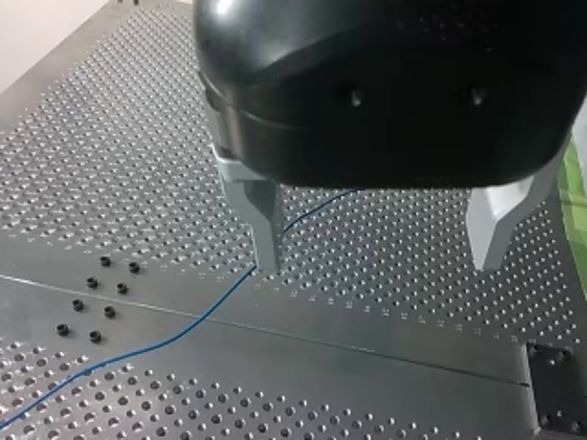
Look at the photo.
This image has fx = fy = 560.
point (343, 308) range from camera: 58.2 cm
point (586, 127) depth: 94.5 cm
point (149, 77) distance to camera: 88.1 cm
